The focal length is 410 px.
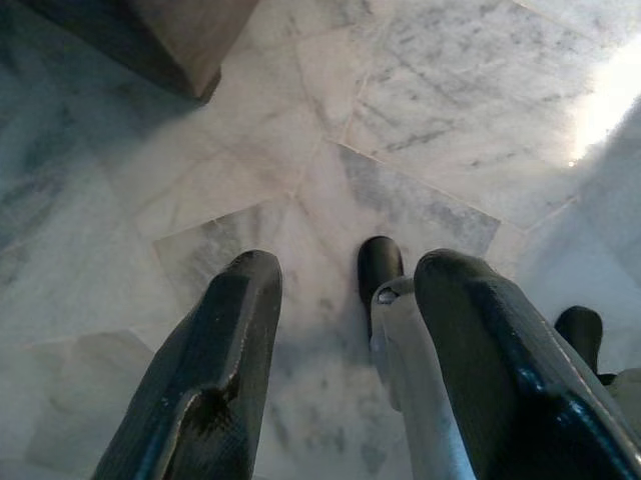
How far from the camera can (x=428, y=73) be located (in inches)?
25.08

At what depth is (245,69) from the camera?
0.642 meters

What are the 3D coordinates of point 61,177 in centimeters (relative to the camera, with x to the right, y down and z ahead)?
(-43.1, -10.2, 65.7)

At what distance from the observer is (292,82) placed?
64.1 cm

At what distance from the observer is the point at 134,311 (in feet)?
2.161

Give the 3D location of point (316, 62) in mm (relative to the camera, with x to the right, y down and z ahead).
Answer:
(-13, -281, 640)

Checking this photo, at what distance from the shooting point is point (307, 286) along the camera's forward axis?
0.648 m

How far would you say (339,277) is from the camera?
647 mm

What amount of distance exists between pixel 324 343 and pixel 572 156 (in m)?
0.494

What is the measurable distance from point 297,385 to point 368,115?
444mm

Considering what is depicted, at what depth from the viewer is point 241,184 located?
64.8 cm

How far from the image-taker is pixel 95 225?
25.83 inches

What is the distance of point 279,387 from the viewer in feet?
2.120

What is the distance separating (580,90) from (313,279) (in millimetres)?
517

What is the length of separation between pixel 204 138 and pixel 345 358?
41.7cm

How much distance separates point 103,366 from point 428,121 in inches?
25.96

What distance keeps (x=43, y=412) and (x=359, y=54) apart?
780mm

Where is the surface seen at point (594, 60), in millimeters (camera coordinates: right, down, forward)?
(424, -283, 635)
